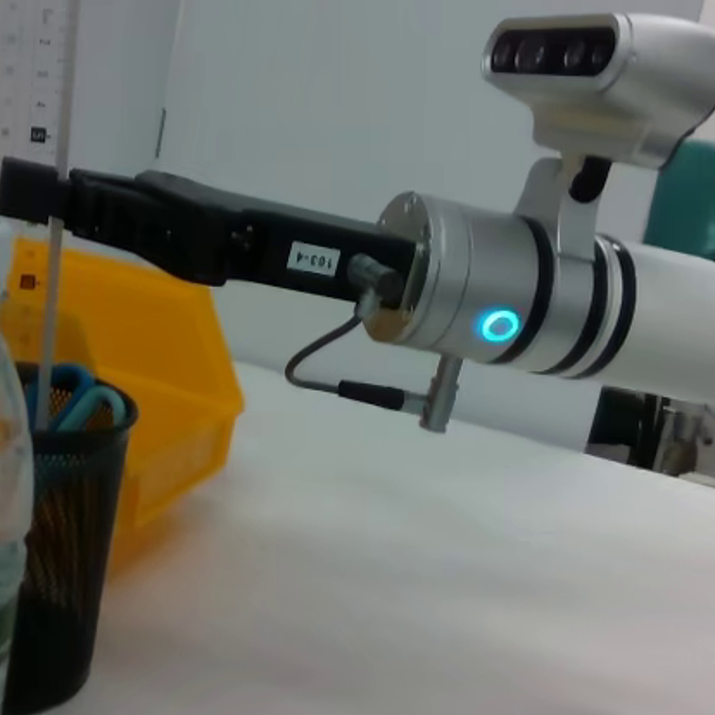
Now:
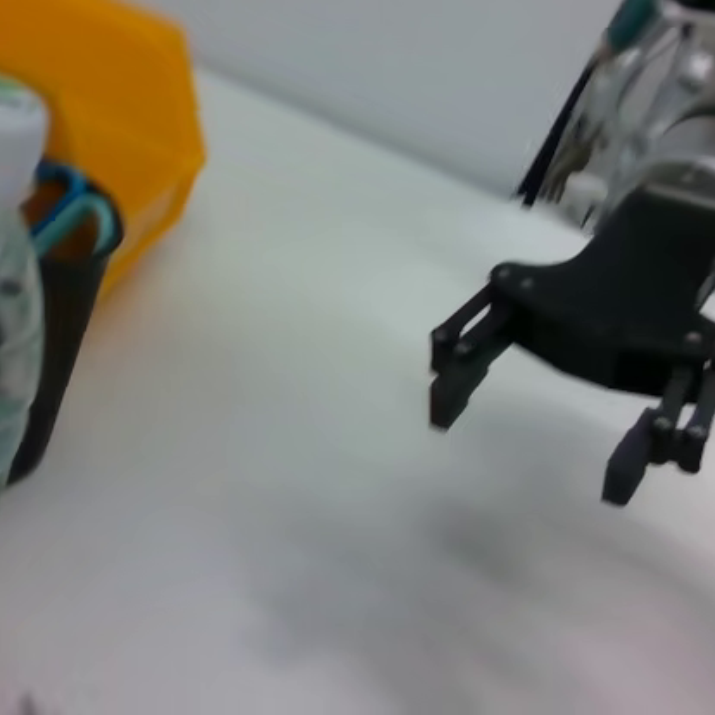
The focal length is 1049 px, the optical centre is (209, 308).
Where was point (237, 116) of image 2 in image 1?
[291, 401]
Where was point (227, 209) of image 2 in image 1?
[282, 471]
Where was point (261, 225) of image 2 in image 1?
[319, 481]
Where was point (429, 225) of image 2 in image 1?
[498, 475]
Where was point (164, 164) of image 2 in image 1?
[204, 413]
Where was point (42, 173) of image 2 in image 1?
[65, 385]
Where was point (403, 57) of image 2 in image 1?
hidden
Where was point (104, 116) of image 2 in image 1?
[144, 378]
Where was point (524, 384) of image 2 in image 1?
[620, 604]
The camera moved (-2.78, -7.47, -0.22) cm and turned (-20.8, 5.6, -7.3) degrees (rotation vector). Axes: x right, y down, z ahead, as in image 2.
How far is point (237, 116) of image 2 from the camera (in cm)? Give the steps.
Same point in image 1: (291, 401)
Lens distortion: small
With the camera's turn undone = (291, 401) rotated by (20.8, -5.6, 7.3) degrees = (201, 17)
Parallax in y = 17 - 116 = -99 px
Pixels from centre = 17 - 308 = -291 px
Depth = (focal length * move down - pixels from centre * move ahead) / parallax = (1049 * (-7.47) - (-291) * (-0.22)) / (-99) = (-7836.03 - 64.02) / (-99) = -7900.05 / (-99) = 79.8 cm
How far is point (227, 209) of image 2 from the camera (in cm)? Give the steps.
Same point in image 1: (282, 471)
Lens distortion: small
With the camera's turn undone = (282, 471) rotated by (20.8, -5.6, 7.3) degrees = (182, 88)
Parallax in y = 88 - 209 = -121 px
Pixels from centre = 88 - 308 = -220 px
Depth = (focal length * move down - pixels from centre * move ahead) / parallax = (1049 * (-7.47) - (-220) * (-0.22)) / (-121) = (-7836.03 - 48.4) / (-121) = -7884.43 / (-121) = 65.2 cm
